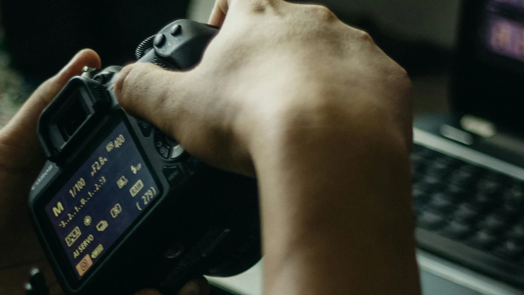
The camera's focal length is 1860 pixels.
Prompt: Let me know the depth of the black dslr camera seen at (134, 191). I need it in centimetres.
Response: Roughly 82.8 cm.

